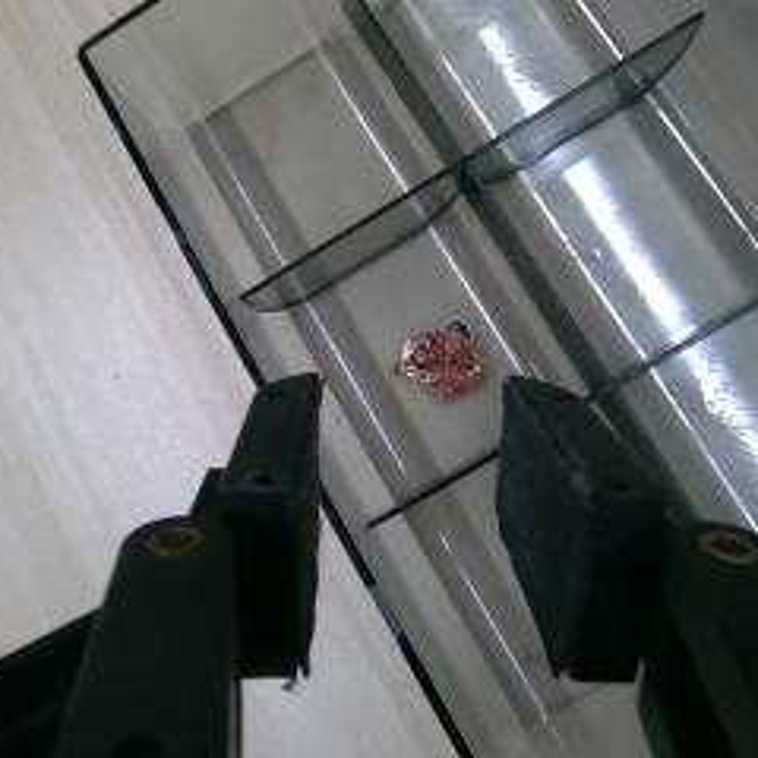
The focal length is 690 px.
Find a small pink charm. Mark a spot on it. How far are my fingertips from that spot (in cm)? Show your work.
Where the fingertips would meet: at (397, 418), depth ≈ 11.2 cm
Small pink charm: at (440, 358), depth ≈ 17.3 cm
Ahead = object depth - fingertip depth = 17.3 - 11.2 = 6.1 cm
Right of the fingertips ≈ 1.6 cm
Down from the fingertips ≈ -1.2 cm
Total distance = √(ahead² + right² + down²) = √(6.1² + 1.6² + (-1.2)²) = 6.4 cm
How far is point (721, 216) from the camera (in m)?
0.166
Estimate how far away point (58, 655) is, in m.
0.061
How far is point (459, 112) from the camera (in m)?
0.180
